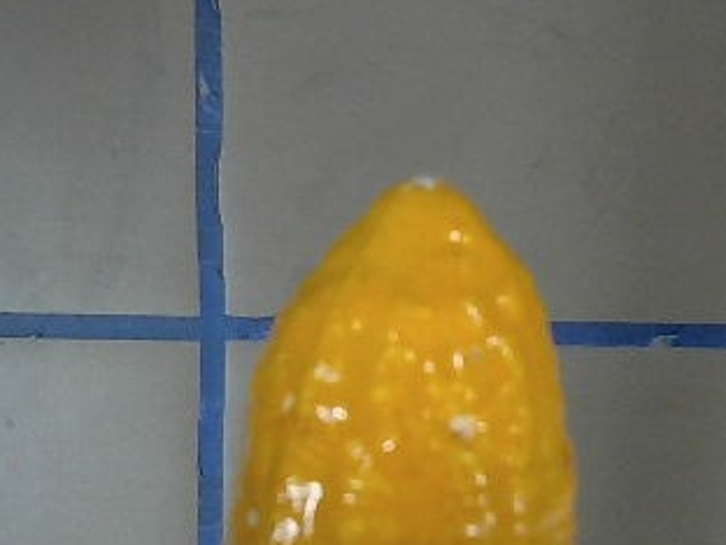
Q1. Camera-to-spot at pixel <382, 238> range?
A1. 136 mm

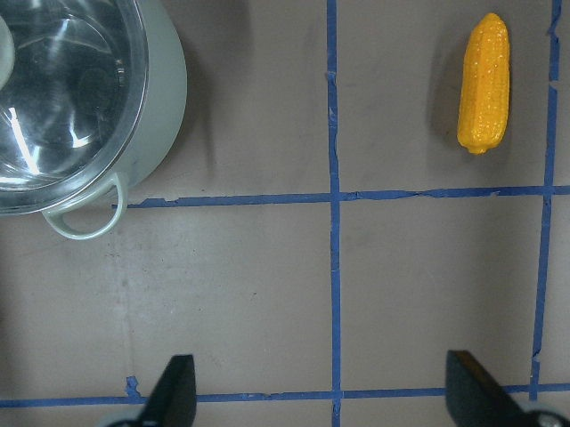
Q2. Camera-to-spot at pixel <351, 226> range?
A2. 459 mm

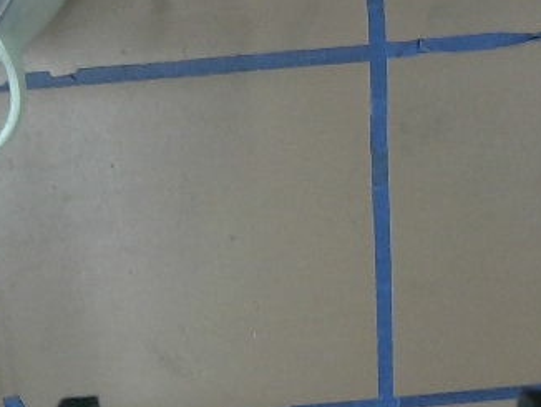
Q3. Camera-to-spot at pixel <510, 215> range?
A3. 477 mm

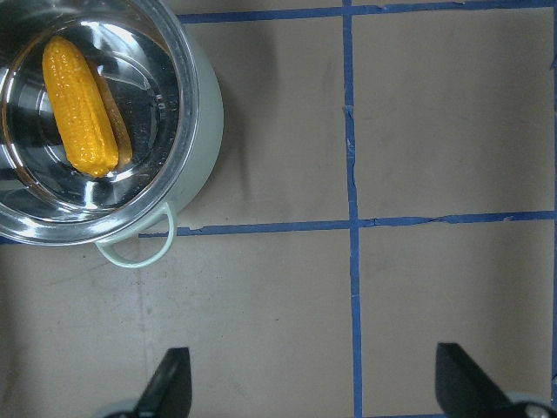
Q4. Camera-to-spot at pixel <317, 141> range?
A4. 454 mm

